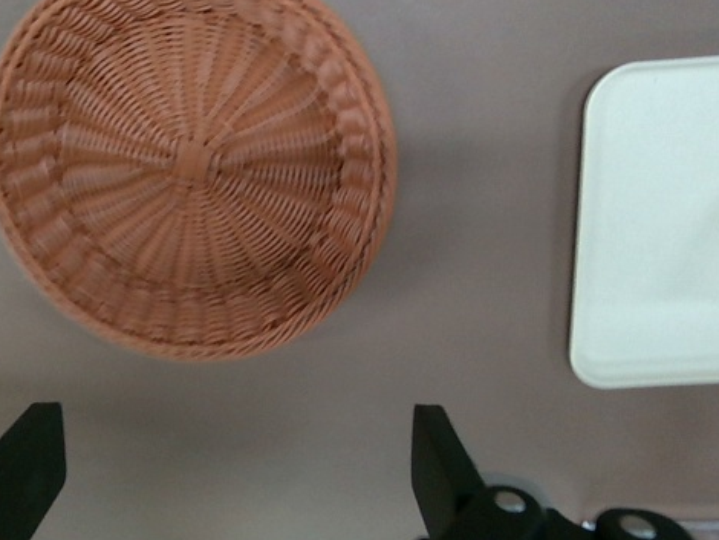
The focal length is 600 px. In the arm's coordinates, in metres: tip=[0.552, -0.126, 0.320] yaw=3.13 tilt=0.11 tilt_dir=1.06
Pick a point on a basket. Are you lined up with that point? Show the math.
Basket: pixel (188, 138)
Spot straight below the gripper: (289, 188)
Offset right in the picture ≈ -0.075 m
Offset up in the picture ≈ 0.038 m
Picture right, in the arm's axes = (cos(yaw), sin(yaw)) = (cos(3.13), sin(3.13)) = (-1.000, 0.012)
Picture up, in the arm's axes = (-sin(yaw), cos(yaw)) = (-0.012, -1.000)
Move = offset right × picture right + offset up × picture up = -0.075 × (-1.000, 0.012) + 0.038 × (-0.012, -1.000) = (0.075, -0.039) m
Goal = tip + move = (0.552, -0.126) + (0.075, -0.039) = (0.627, -0.165) m
Distance to move = √(0.075² + (-0.039)²) = 0.085 m
Lined up (within 0.02 m)? 0.085 ≥ 0.02, so no
